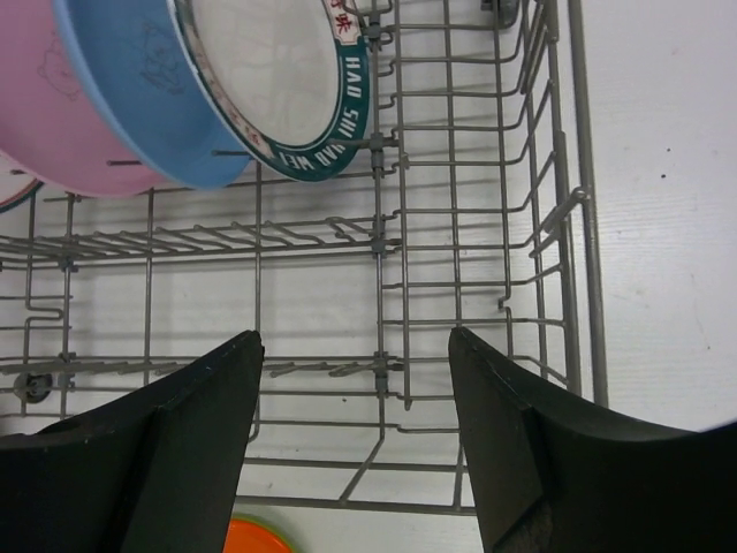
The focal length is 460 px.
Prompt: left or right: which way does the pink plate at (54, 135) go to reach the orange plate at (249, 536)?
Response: right

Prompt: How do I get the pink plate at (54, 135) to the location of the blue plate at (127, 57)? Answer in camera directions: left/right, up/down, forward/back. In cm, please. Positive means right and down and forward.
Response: (7.1, -3.9, -3.5)

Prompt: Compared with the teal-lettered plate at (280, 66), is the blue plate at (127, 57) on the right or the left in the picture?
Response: left

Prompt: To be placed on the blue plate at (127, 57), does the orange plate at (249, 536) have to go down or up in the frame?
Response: up

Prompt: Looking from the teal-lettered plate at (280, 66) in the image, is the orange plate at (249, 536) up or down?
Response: down

